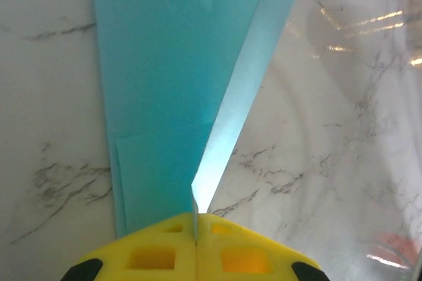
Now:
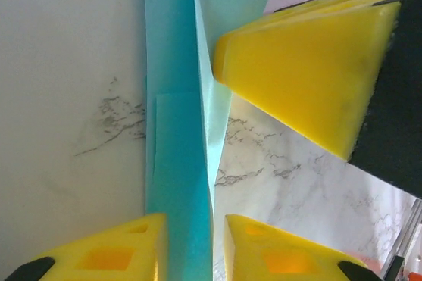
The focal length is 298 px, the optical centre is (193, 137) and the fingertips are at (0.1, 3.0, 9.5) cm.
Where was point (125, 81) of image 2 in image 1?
[62, 143]
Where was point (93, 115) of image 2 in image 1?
[27, 193]
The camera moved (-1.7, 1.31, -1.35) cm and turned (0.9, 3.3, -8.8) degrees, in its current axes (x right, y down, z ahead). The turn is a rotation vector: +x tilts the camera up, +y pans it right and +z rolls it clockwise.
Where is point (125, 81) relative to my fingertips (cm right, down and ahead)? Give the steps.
Same point in image 1: (62, 143)
Lens distortion: small
Without the rotation = (62, 143) rotated by (-0.9, -3.3, 8.8) degrees = (41, 126)
Disparity in x = 41 - 125 = -84 px
Pixels from centre = 41 - 193 = -152 px
Depth = (focal length × move right - pixels from centre × move ahead) / disparity = (298 × (-1.7) - (-152) × (-1.35)) / (-84) = (-506.6 - 205.2) / (-84) = -711.8 / (-84) = 8.5 cm
Right of the camera = (x - centre x) × depth / focal length = (125 - 193) × 8.5 / 298 = -1.9 cm
Down from the camera = (y - centre y) × depth / focal length = (81 - 137) × 8.5 / 298 = -1.6 cm
From the fingertips = (right, down, depth) - fingertips = (-1.9, -1.6, 8.5) - (0.1, 3.0, 9.5) = (-2.0, -4.6, -1.0) cm
Between the fingers? no
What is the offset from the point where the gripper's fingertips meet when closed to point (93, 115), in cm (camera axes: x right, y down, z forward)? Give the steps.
Same point in image 1: (27, 193)
Lens distortion: small
Without the rotation = (27, 193) rotated by (-0.9, -3.3, 8.8) degrees = (-4, 171)
Disparity in x = -4 - 93 = -97 px
Pixels from centre = -4 - 193 = -197 px
Depth = (focal length × move right - pixels from centre × move ahead) / disparity = (298 × (-1.7) - (-197) × (-1.35)) / (-97) = (-506.6 - 265.95) / (-97) = -772.55 / (-97) = 8.0 cm
Right of the camera = (x - centre x) × depth / focal length = (93 - 193) × 8.0 / 298 = -2.7 cm
Down from the camera = (y - centre y) × depth / focal length = (115 - 137) × 8.0 / 298 = -0.6 cm
From the fingertips = (right, down, depth) - fingertips = (-2.7, -0.6, 8.0) - (0.1, 3.0, 9.5) = (-2.8, -3.6, -1.5) cm
Between the fingers? no
